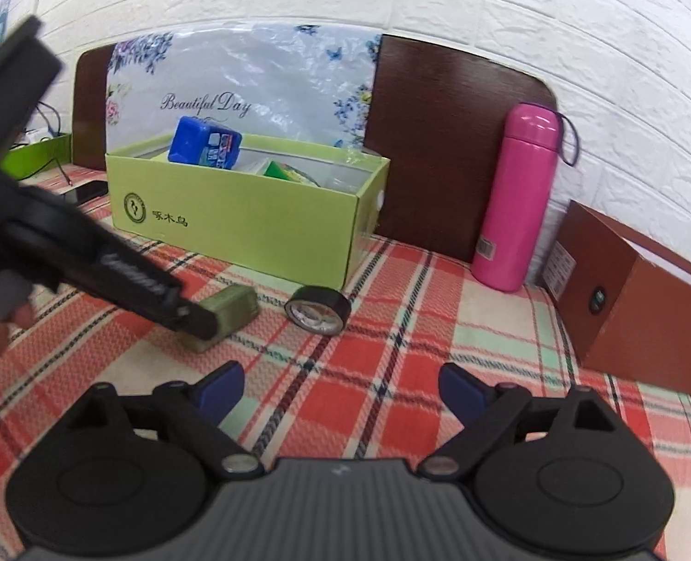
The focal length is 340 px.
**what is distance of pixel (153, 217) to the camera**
0.301 meters

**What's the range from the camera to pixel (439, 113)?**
0.338 meters

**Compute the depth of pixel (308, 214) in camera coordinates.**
0.257 meters

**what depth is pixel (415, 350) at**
0.245 meters

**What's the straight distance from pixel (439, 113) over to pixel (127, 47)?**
0.526 meters

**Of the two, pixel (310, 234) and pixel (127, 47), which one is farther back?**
Pixel (127, 47)

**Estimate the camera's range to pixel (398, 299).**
0.291 meters

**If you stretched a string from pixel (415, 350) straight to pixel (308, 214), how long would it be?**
0.129 meters

